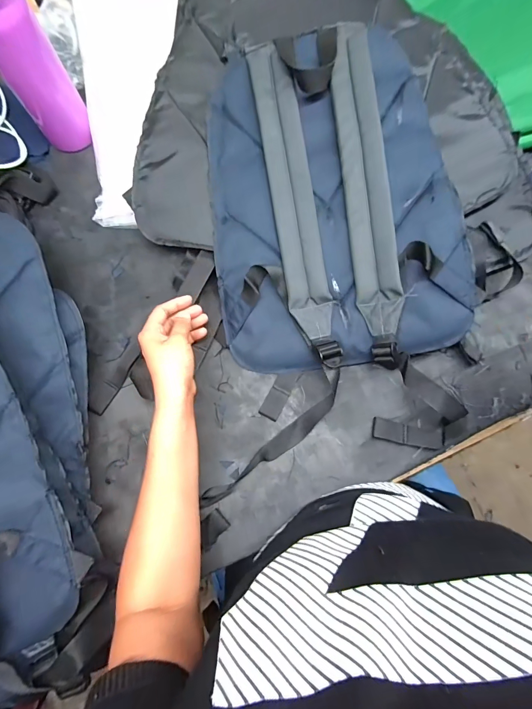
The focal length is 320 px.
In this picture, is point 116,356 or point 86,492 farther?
point 116,356

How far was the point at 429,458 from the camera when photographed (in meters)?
0.41

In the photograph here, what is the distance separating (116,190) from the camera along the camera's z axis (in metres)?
0.51

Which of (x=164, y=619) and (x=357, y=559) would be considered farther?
(x=164, y=619)

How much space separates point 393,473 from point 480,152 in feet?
1.49

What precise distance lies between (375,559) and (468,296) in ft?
1.06

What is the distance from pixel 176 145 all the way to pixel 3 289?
0.29m

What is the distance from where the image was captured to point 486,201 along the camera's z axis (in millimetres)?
435

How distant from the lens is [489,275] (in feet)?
1.46

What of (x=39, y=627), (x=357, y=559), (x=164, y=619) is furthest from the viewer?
(x=39, y=627)

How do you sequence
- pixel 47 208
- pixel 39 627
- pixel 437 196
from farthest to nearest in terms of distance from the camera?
pixel 47 208
pixel 437 196
pixel 39 627

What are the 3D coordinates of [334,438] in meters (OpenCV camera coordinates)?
(0.088, 0.109, 0.418)

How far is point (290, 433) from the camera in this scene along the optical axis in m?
0.41

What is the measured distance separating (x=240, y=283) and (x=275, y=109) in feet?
0.75

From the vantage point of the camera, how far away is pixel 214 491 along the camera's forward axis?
400 millimetres

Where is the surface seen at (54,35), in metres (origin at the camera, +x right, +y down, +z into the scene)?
(-0.351, -0.530, 0.537)

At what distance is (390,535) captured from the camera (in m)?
0.24

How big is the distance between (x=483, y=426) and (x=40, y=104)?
2.474 ft

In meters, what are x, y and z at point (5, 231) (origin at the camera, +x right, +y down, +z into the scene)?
(-0.315, -0.149, 0.391)

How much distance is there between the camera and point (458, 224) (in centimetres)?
39.6

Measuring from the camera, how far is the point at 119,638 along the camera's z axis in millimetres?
267

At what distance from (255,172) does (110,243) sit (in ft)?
0.80

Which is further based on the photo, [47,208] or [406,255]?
[47,208]
